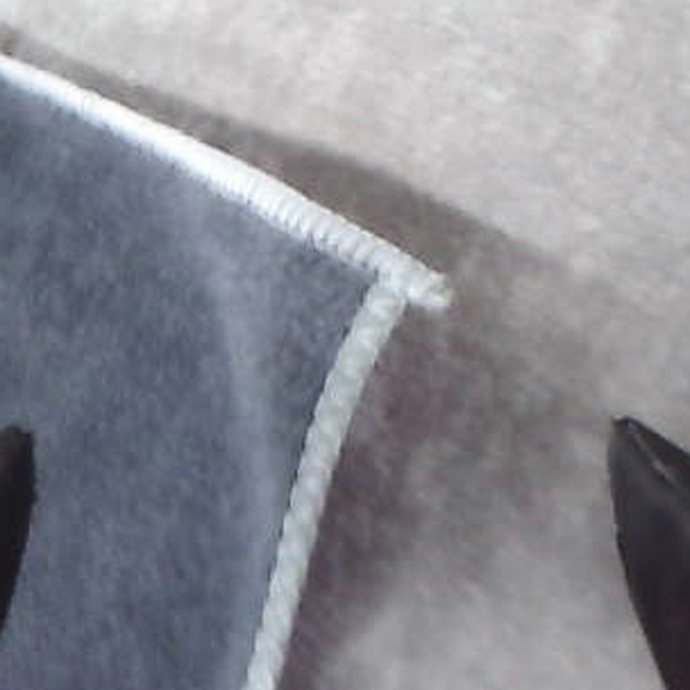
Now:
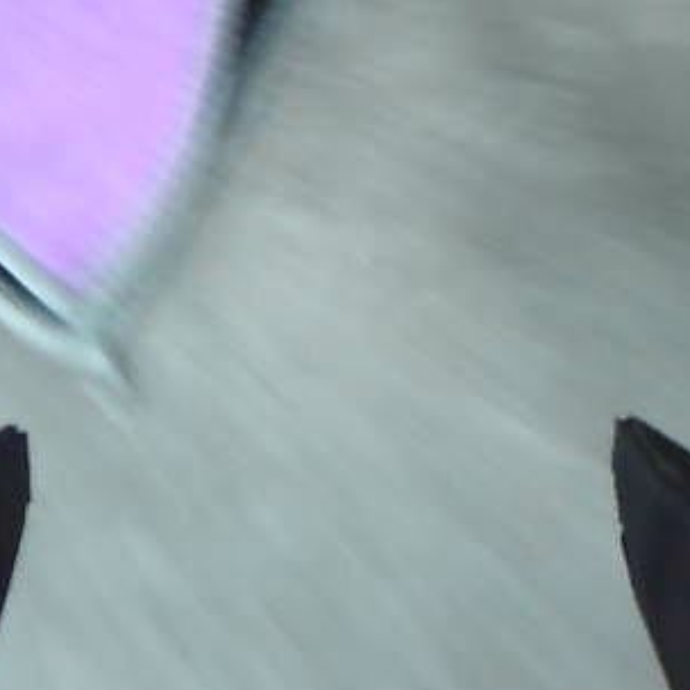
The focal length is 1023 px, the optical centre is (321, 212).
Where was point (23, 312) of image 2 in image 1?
out of view
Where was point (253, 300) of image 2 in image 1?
out of view
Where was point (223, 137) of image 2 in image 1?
out of view
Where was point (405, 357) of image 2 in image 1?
out of view
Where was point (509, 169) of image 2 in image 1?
out of view
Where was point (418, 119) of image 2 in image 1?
out of view
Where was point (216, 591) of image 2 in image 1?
out of view
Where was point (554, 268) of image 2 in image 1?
out of view
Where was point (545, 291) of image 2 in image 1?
out of view
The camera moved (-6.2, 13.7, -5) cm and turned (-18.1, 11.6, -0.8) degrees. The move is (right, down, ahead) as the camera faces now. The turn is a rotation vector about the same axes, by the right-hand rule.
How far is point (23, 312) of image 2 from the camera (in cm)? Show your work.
Match in image 1: out of view, so can't triangulate
Estimated depth ≈ 23.8 cm
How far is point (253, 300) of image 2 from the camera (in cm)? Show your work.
Match in image 1: out of view, so can't triangulate
Estimated depth ≈ 22.8 cm
